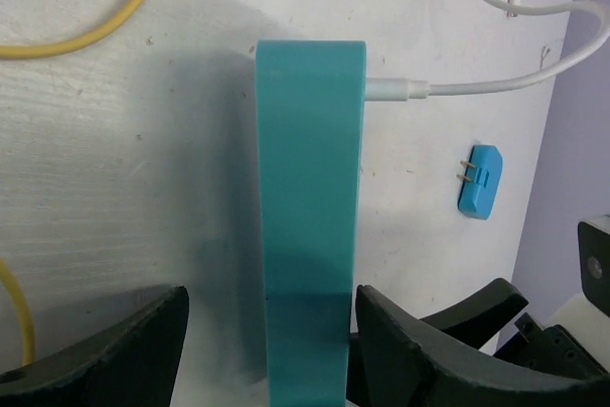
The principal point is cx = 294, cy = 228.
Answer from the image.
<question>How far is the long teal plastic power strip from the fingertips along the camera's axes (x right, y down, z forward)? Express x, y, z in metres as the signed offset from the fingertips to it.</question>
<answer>(0.012, -0.066, -0.038)</answer>
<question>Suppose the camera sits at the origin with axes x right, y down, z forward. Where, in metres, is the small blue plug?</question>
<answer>(0.169, -0.053, 0.348)</answer>
